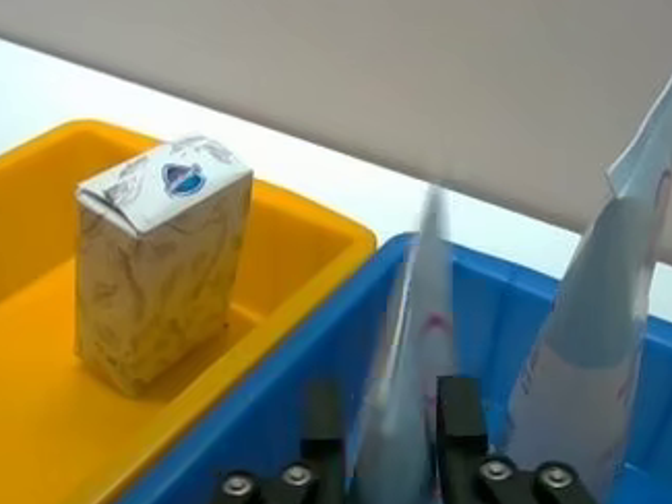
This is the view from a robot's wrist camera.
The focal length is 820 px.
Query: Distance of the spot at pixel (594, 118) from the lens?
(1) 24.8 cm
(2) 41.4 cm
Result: 2
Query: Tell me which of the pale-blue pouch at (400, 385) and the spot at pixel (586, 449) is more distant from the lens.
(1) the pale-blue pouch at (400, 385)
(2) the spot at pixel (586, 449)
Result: 2
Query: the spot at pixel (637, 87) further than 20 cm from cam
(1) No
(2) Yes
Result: 2
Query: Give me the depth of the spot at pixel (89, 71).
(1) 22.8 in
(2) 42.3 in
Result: 1
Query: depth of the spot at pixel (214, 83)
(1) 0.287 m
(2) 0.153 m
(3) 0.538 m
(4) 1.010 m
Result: 3
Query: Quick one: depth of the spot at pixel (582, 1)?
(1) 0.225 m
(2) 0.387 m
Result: 2
